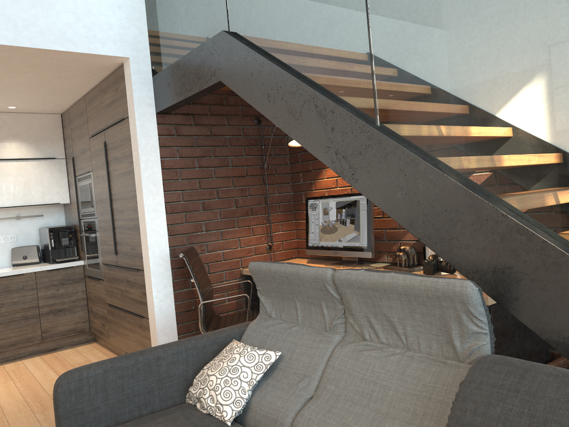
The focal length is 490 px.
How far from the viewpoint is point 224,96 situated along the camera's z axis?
4005 millimetres

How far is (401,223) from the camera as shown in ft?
6.19

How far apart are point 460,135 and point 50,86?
3601 mm

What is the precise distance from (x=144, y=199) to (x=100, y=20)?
1270 millimetres

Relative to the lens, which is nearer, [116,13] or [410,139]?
[410,139]

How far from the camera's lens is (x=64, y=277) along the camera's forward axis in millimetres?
4924

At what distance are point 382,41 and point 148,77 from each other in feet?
7.21

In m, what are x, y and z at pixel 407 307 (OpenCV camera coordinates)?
(0.43, 0.33, 1.74)

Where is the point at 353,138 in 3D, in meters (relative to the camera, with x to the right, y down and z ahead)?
(0.29, -0.31, 2.05)

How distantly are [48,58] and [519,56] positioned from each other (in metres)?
3.06

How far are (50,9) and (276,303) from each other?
2460 mm

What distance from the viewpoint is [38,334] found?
4763mm

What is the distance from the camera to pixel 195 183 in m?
3.82

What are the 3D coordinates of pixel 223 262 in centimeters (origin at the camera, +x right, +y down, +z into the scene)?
(-49, 39, 394)

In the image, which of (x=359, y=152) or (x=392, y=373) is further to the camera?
(x=359, y=152)

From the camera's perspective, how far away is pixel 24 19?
3137 mm

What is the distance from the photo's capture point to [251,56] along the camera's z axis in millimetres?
2590

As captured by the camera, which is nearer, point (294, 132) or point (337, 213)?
point (294, 132)

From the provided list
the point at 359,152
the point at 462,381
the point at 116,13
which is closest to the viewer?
the point at 462,381

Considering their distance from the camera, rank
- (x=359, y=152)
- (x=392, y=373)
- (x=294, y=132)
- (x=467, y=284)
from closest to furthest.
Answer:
1. (x=467, y=284)
2. (x=392, y=373)
3. (x=359, y=152)
4. (x=294, y=132)

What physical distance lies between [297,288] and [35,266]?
371cm

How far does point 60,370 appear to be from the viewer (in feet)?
13.9

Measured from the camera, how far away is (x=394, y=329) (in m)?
1.82
